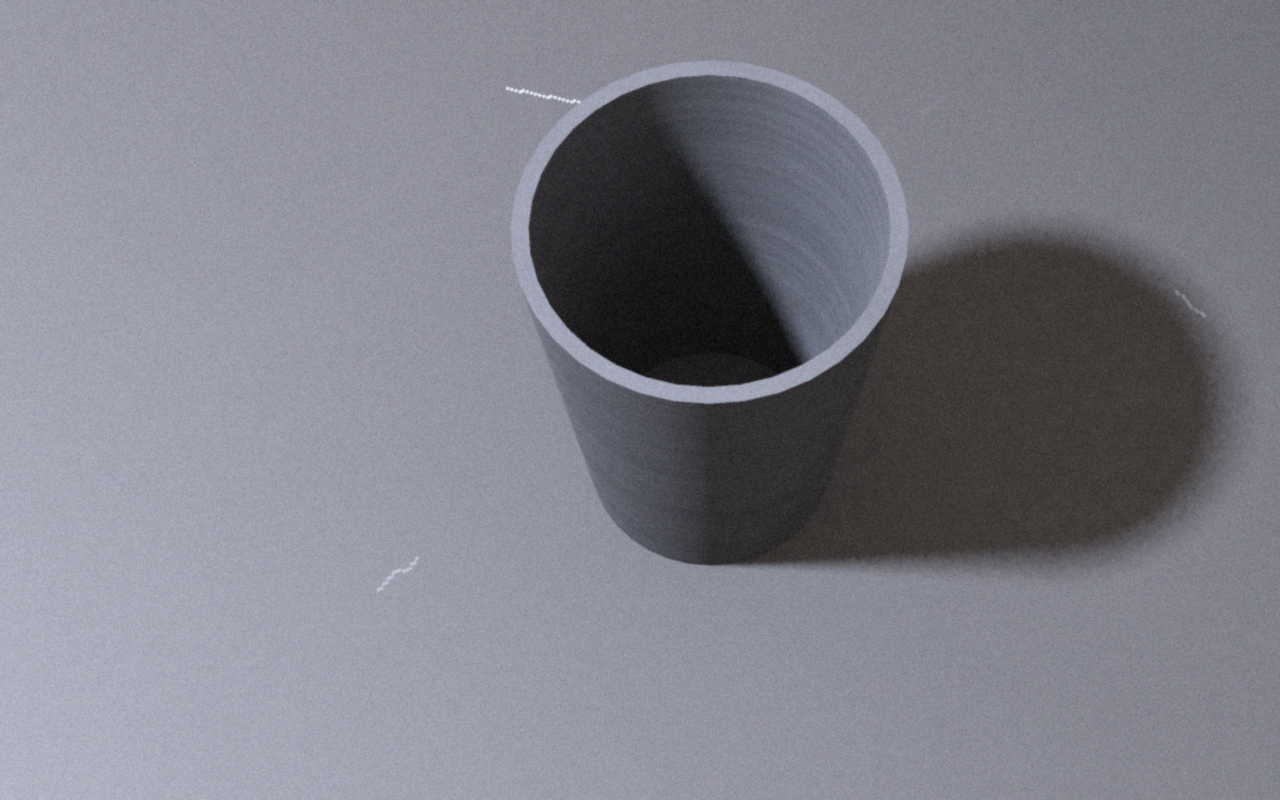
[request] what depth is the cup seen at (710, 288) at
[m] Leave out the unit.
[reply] 0.568
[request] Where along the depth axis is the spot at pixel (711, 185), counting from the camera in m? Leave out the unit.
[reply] 0.542
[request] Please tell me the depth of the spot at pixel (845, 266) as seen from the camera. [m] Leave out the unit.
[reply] 0.536
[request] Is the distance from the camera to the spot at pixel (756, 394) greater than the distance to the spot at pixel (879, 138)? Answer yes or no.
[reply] No
